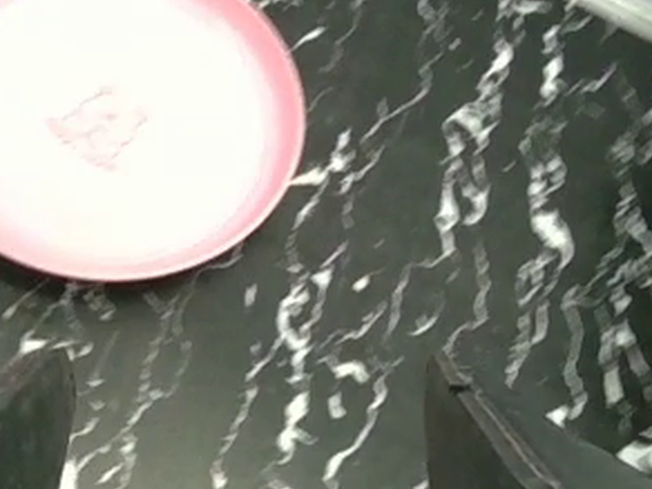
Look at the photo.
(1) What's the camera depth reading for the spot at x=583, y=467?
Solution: Around 9.5 centimeters
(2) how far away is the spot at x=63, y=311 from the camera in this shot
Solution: Around 45.5 centimeters
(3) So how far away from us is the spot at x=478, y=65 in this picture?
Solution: Around 59.1 centimeters
